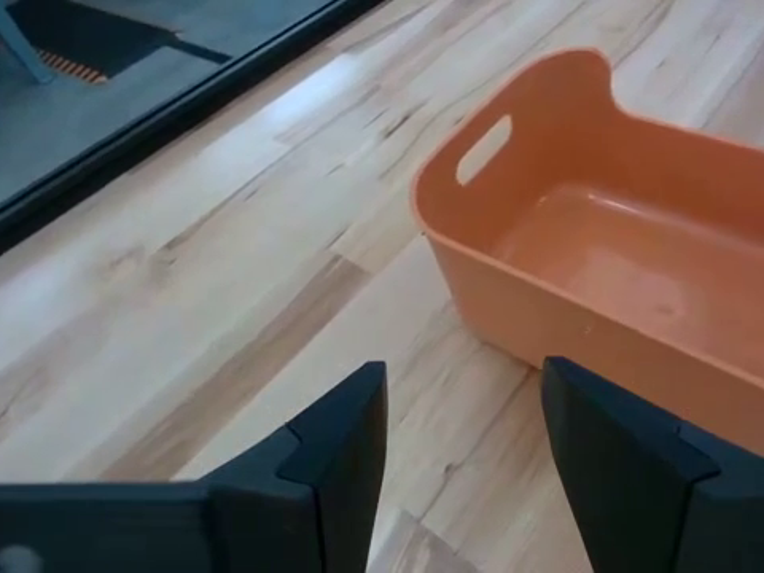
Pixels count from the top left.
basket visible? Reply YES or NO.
YES
